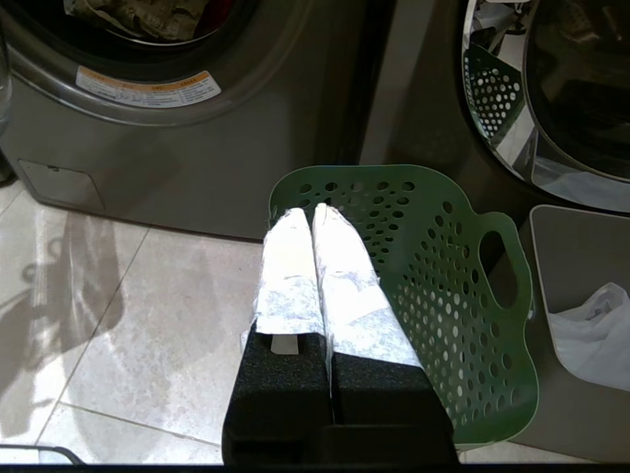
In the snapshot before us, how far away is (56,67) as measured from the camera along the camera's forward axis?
0.66 meters

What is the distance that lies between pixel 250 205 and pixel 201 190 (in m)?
0.10

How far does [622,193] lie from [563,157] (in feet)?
0.34

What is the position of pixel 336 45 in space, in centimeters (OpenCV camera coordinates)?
(2.6, -25.3, 56.4)

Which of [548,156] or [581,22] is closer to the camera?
[581,22]

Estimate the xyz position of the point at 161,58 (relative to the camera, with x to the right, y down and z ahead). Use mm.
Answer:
(-253, -292, 673)

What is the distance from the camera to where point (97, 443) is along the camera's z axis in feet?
2.16

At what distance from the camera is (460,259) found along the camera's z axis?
2.116 ft

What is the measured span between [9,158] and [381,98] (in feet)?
2.50

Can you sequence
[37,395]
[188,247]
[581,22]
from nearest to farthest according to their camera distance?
[581,22], [37,395], [188,247]

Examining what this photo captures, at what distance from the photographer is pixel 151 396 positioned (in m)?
0.72

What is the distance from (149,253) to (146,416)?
34.7 cm

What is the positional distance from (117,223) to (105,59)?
39.4 cm

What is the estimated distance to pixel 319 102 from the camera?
2.076ft

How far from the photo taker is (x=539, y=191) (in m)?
0.63

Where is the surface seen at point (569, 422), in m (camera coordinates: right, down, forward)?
(0.362, 0.267, 0.636)

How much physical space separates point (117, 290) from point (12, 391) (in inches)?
9.84

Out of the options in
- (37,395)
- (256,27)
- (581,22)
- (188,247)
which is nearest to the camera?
(581,22)

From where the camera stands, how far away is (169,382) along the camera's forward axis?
735 millimetres

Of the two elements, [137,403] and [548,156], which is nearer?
[548,156]

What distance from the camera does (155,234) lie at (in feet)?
3.05

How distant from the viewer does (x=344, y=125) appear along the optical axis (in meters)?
0.68
